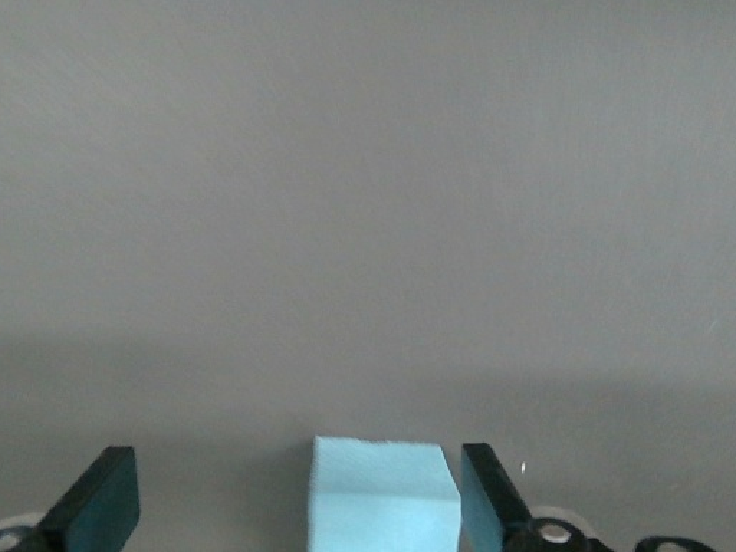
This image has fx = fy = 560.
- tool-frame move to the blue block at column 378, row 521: Right 2.7 centimetres, down 4.4 centimetres, forward 5.7 centimetres
